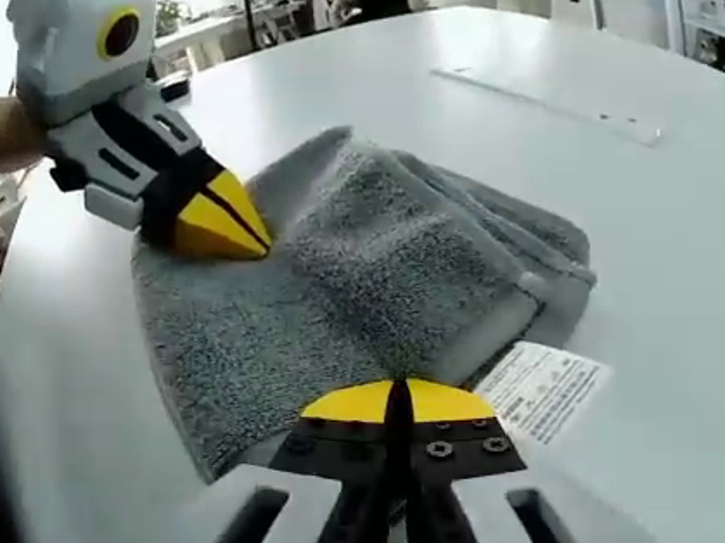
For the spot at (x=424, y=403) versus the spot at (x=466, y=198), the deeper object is the spot at (x=466, y=198).
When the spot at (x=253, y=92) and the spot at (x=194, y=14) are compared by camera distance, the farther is the spot at (x=194, y=14).
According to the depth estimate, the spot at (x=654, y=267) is 157 millimetres from the camera.
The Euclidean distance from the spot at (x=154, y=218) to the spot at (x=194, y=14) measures 3427 millimetres.
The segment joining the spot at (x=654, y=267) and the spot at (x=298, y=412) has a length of 194 millimetres.
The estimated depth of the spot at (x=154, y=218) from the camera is 155 millimetres.
